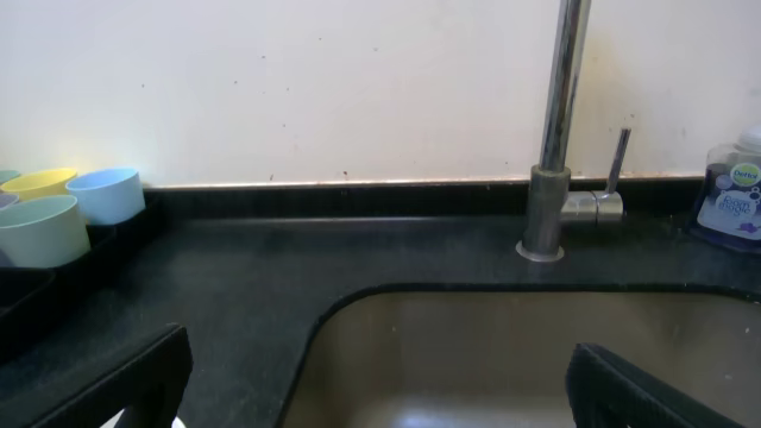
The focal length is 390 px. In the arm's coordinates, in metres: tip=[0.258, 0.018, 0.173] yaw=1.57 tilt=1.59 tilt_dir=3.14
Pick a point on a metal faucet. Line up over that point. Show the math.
Metal faucet: pixel (553, 142)
Where the gripper would land: below the picture
Gap right in the picture ≈ 0.166 m
Gap up in the picture ≈ 0.315 m
Picture right, in the arm's axes = (cos(yaw), sin(yaw)) = (cos(1.57), sin(1.57)) = (0.001, 1.000)
Picture up, in the arm's axes = (-sin(yaw), cos(yaw)) = (-1.000, 0.001)
Move = gap right * picture right + gap up * picture up = 0.166 * (0.001, 1.000) + 0.315 * (-1.000, 0.001) = (-0.315, 0.166) m
New position = tip + move = (0.258, 0.018) + (-0.315, 0.166) = (-0.057, 0.184) m
Distance to move = sqrt((-0.315)^2 + 0.166^2) = 0.356 m
Lined up before the move (within 0.02 m)? 0.356 >= 0.02, so no
